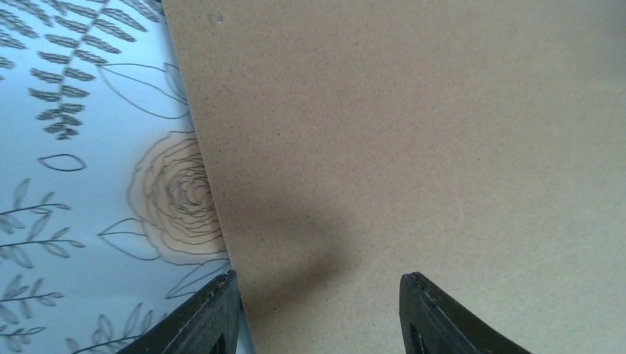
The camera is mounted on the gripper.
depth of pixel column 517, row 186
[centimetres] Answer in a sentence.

Looking through the camera, pixel column 517, row 186 is about 16.2 centimetres away.

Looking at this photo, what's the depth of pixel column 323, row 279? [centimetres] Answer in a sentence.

Relative to the camera, pixel column 323, row 279 sits at a depth of 11.1 centimetres.

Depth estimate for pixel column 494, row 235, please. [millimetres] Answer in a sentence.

In camera coordinates, pixel column 494, row 235 has a depth of 153 millimetres.

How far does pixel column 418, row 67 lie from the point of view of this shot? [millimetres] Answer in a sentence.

The range from the camera to pixel column 418, row 67 is 142 millimetres.

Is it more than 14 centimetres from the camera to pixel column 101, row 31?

no

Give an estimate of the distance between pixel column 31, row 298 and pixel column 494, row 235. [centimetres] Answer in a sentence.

In the real scene, pixel column 31, row 298 and pixel column 494, row 235 are separated by 17.2 centimetres, point to point.

